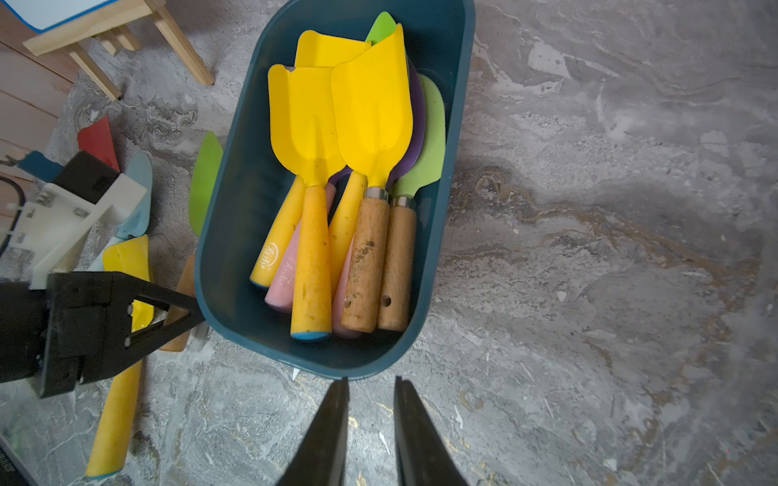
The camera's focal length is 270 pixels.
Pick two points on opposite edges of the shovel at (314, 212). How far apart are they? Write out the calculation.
Actual size ≈ 19.4 cm
Endpoints: (299, 67), (327, 336)
Apparent size = √((327 - 299)² + (336 - 67)²) = 270 px
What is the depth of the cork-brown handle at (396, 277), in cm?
17.0
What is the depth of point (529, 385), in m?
0.169
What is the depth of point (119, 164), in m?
0.361
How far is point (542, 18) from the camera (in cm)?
21.1
